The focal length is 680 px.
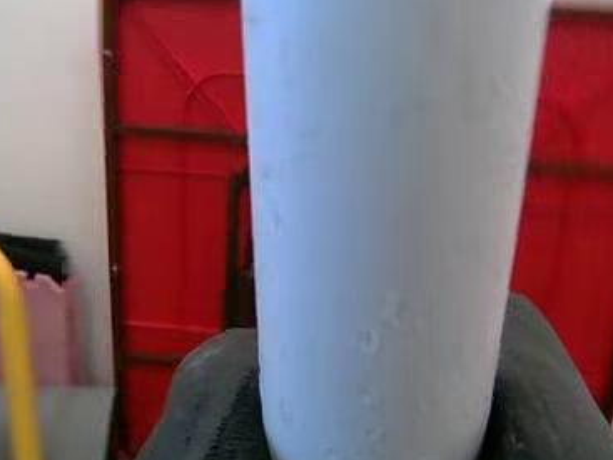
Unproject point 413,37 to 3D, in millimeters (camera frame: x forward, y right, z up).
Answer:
(62, 10, 17)

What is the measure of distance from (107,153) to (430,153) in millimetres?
1028

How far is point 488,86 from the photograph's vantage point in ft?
0.218

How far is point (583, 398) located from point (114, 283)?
108.3 centimetres

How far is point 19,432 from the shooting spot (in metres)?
0.927

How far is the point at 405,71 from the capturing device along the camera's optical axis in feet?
0.209

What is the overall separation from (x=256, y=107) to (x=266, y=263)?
15 millimetres

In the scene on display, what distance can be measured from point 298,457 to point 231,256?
95.0 cm

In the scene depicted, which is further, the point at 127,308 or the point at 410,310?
the point at 127,308

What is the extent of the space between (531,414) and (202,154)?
98.9 cm

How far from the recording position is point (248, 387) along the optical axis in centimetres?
7.3

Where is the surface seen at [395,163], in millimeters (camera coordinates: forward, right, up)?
(65, 8, 6)

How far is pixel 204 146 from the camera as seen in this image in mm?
1022

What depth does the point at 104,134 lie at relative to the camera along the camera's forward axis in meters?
1.031

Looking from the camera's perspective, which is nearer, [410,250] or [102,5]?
[410,250]

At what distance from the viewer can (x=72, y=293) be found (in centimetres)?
116.3

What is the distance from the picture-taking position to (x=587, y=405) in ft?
0.230

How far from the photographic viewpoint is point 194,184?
104.1 centimetres

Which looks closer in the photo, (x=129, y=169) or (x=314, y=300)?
(x=314, y=300)

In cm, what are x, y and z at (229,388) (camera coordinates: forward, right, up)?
(7.2, -0.8, -1.7)
